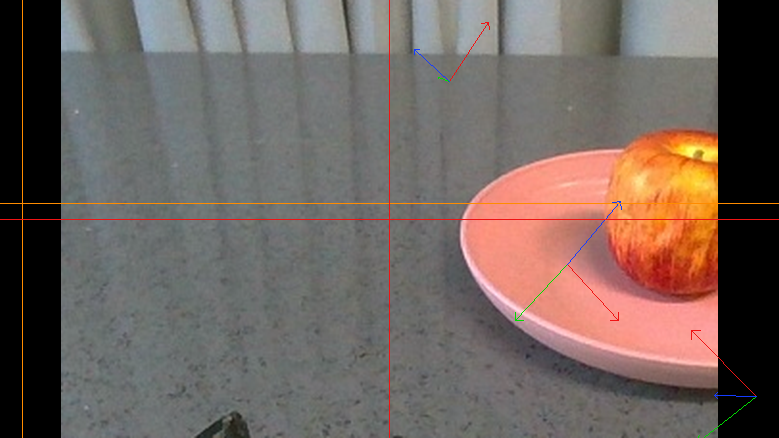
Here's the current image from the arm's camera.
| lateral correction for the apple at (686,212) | right |
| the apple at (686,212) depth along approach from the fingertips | 19.3 cm |
